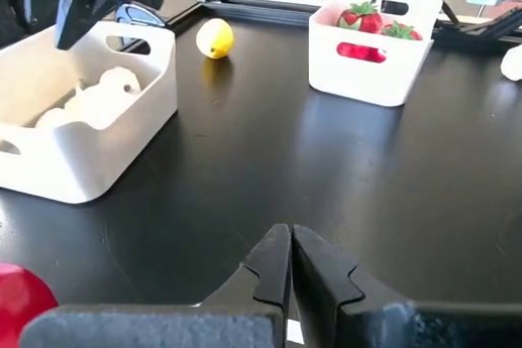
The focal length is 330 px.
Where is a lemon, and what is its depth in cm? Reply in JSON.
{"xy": [214, 38], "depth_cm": 45.8}
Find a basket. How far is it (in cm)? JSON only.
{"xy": [62, 162], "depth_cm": 23.9}
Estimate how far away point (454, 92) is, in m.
0.420
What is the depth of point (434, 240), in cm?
25.1
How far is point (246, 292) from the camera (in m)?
0.062
